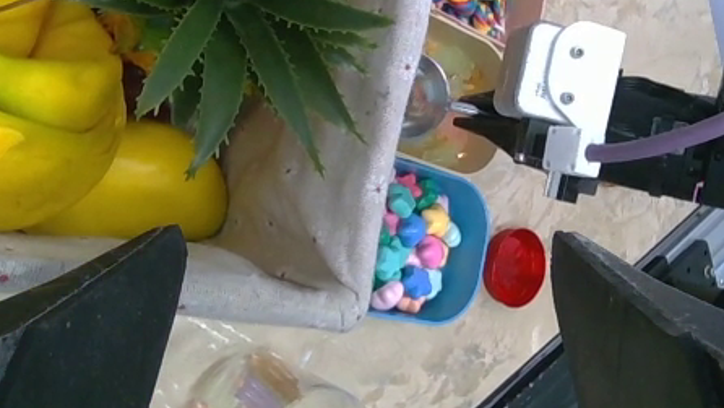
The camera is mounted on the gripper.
[request] With the camera held level facing south, which way from centre lies the red lid, west or east? Format: JSON
[reply] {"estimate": "west"}
[request] Turned upside down by a half turn, would the image show the red lid in its left half? Format: JSON
[reply] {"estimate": "yes"}
